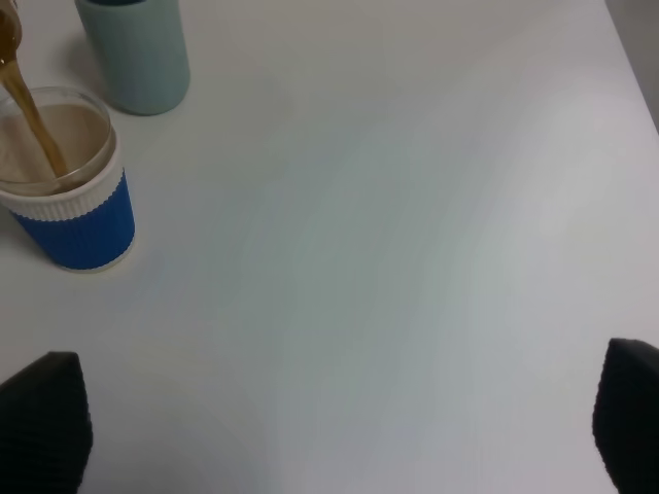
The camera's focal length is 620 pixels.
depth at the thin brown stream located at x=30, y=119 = 31 centimetres
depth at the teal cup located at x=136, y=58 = 41 centimetres
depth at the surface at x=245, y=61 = 52 centimetres
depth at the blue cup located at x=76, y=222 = 34 centimetres
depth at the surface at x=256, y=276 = 39 centimetres
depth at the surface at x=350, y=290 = 39 centimetres
